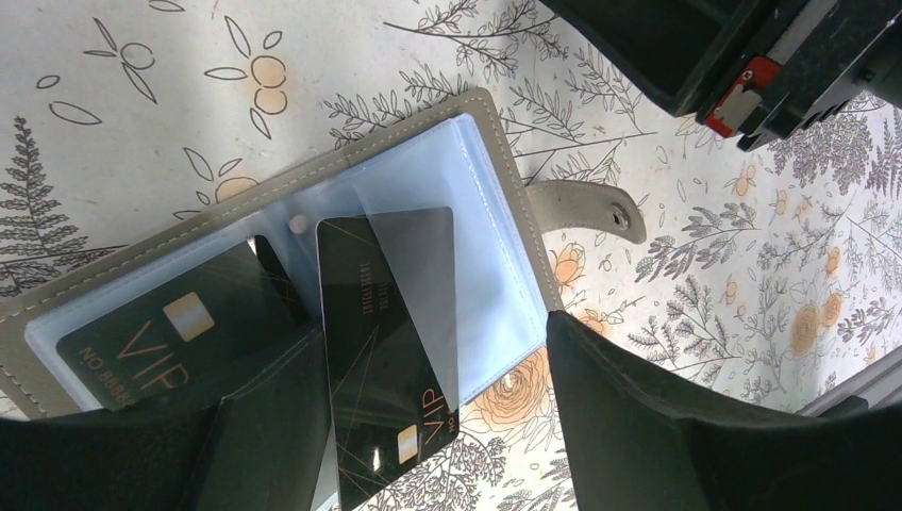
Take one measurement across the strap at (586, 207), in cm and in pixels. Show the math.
Physical size ≈ 2.0 cm
Endpoints: (584, 227), (589, 182)
Size in pixels = √((589 − 584)² + (227 − 182)²) = 45 px
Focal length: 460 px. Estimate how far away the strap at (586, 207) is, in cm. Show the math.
Depth = focal length × physical size / size in pixels = 460 × 2.0 / 45 = 20.4 cm
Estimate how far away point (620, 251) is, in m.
0.215
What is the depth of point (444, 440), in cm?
15.7
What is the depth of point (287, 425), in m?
0.098
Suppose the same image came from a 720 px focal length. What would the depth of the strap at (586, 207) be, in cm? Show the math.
Depth = focal length × physical size / size in pixels = 720 × 2.0 / 45 = 32.0 cm
